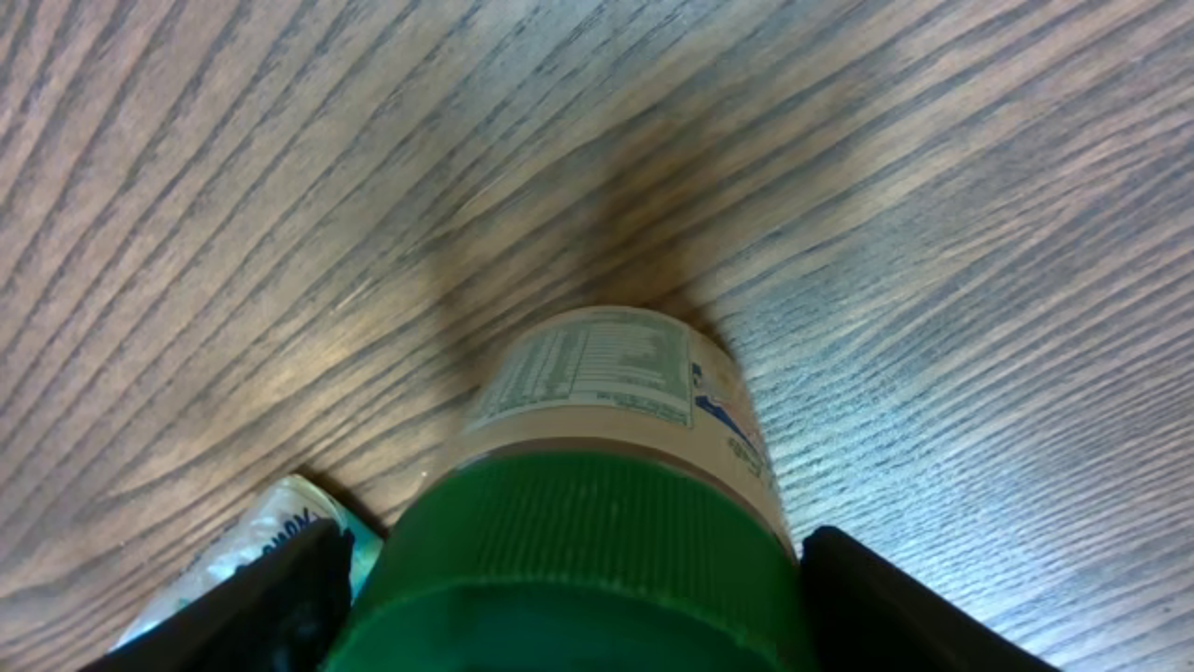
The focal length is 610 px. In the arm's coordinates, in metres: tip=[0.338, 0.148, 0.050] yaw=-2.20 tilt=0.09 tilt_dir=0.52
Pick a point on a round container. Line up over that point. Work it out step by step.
Round container: pixel (586, 553)
Where the gripper would land: (612, 387)
Error right in the image ≈ 0.002 m
Error up in the image ≈ 0.023 m (as if seen from straight overhead; perspective puts the point's pixel below the landing spot)
Image right, in the arm's axes = (cos(yaw), sin(yaw)) = (cos(-2.20), sin(-2.20)) = (-0.589, -0.808)
Image up, in the arm's axes = (-sin(yaw), cos(yaw)) = (0.808, -0.589)
Move = error right · image right + error up · image up = 0.002 · (-0.589, -0.808) + 0.023 · (0.808, -0.589) = (0.017, -0.015) m
New position = tip + move = (0.338, 0.148) + (0.017, -0.015) = (0.355, 0.133) m
Length of the move = √(0.017² + (-0.015)²) = 0.023 m
Lined up before the move (within 0.02 m)? 0.023 ≥ 0.02, so no
